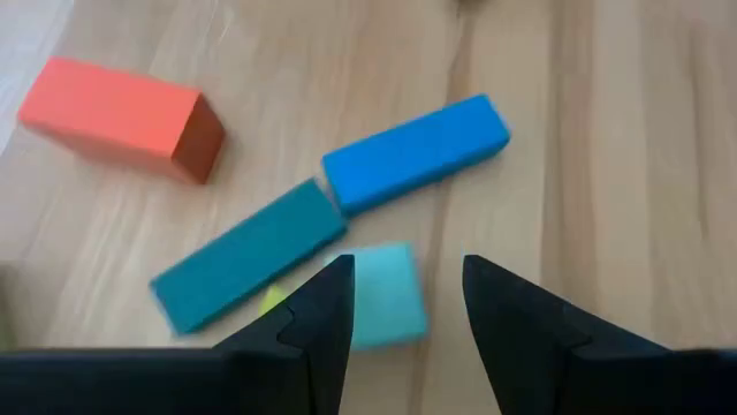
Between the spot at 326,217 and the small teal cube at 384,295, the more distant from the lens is the spot at 326,217.
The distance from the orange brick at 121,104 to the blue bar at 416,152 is 113 millimeters.
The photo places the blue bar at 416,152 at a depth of 151 millimeters.
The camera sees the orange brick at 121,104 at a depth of 137 millimeters.
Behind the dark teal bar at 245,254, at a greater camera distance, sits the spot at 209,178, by 23 millimeters.
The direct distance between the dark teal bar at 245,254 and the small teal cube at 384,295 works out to 55 millimeters.
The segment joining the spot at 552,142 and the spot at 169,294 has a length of 172 millimeters.
